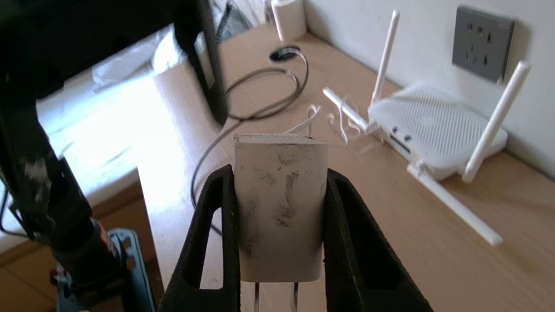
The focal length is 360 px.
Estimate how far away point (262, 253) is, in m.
0.109
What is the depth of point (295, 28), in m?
1.067
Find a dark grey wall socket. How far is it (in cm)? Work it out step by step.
Position in the image: (482, 42)
Edge pixels: (474, 74), (487, 12)
Apparent span = √((487 - 474)² + (74 - 12)²) = 63 px
True span ≈ 8.8 cm
Depth = focal length · true span / apparent span = 360 · 8.8 / 63 = 50.3 cm
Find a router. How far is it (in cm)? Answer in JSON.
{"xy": [430, 127], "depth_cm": 57.3}
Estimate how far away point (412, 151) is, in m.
0.558
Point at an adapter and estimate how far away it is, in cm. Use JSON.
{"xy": [279, 212], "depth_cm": 10.9}
